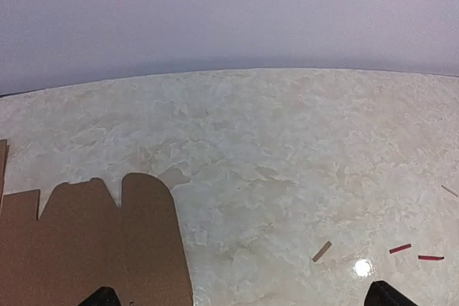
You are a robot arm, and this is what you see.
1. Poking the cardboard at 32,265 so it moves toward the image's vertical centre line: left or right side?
Left.
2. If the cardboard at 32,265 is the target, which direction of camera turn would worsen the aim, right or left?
Right.
